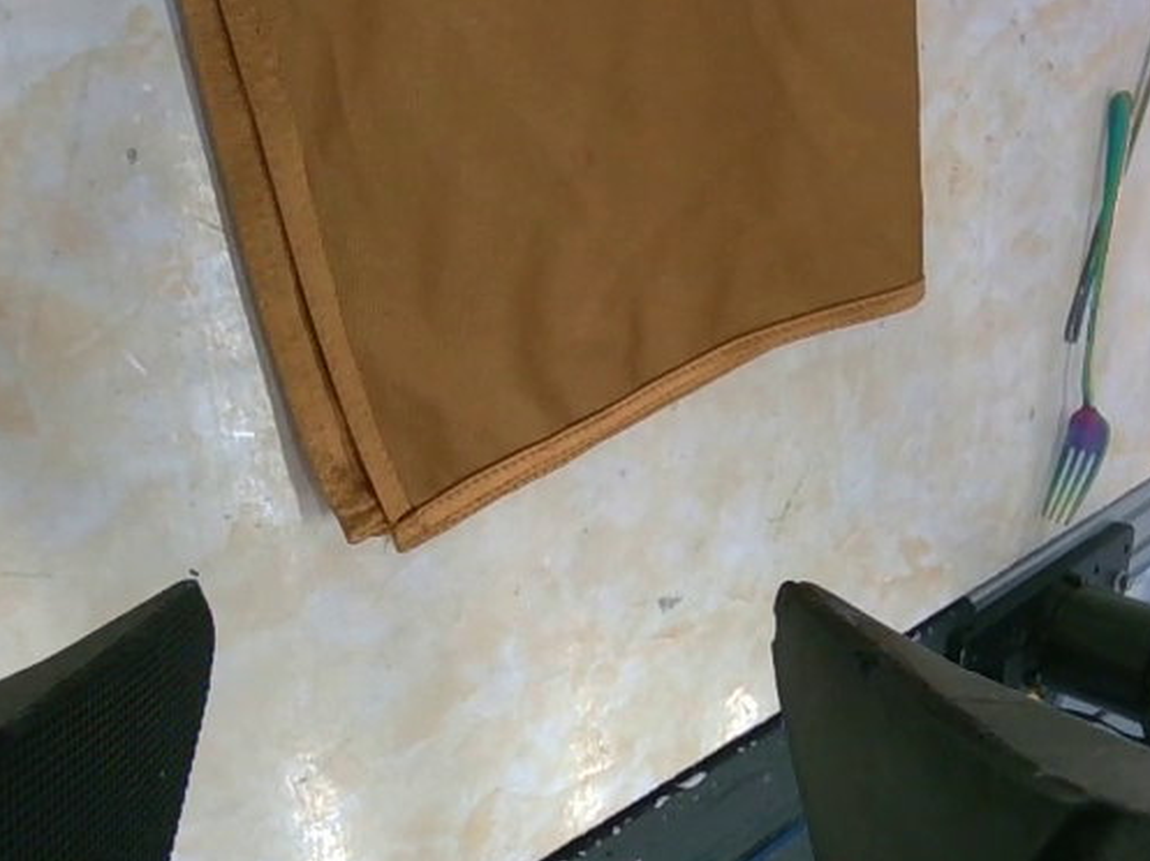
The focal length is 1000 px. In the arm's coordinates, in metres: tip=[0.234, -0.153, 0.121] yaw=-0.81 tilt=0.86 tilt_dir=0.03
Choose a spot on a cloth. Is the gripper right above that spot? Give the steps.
Cloth: at (561, 126)
Going straight down, the gripper lands at: (204, 462)
Error right in the image ≈ 0.103 m
Error up in the image ≈ 0.080 m
Image right, in the arm's axes = (cos(yaw), sin(yaw)) = (cos(-0.81), sin(-0.81)) = (0.689, -0.724)
Image up, in the arm's axes = (-sin(yaw), cos(yaw)) = (0.724, 0.689)
Move = error right × image right + error up × image up = 0.103 × (0.689, -0.724) + 0.080 × (0.724, 0.689) = (0.129, -0.019) m
New position = tip + move = (0.234, -0.153) + (0.129, -0.019) = (0.363, -0.172) m
Length of the move = √(0.129² + (-0.019)²) = 0.130 m
Lined up (within 0.02 m)? 0.130 ≥ 0.02, so no
